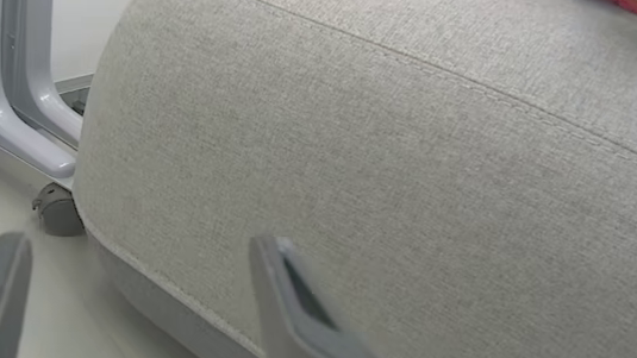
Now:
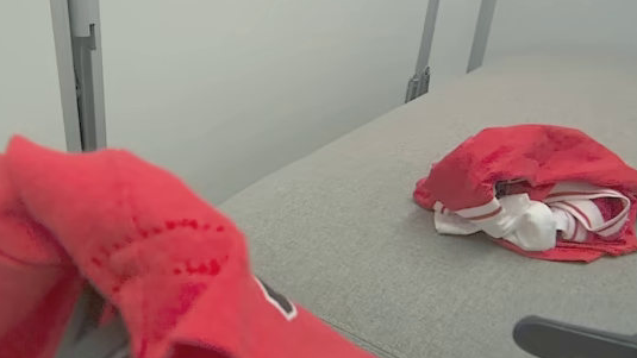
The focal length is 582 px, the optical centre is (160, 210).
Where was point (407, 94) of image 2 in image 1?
out of view
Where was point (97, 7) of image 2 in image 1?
out of view
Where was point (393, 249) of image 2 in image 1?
out of view
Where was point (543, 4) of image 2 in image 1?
out of view
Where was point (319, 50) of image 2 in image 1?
out of view
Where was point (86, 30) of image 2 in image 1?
out of view
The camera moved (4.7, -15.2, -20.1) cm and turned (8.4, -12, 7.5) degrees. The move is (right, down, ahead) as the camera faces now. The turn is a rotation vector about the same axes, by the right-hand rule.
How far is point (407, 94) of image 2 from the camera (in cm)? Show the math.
Match in image 1: out of view, so can't triangulate
Depth ≈ 152.7 cm
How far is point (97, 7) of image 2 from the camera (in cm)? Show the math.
Match in image 1: out of view, so can't triangulate
Depth ≈ 75.5 cm
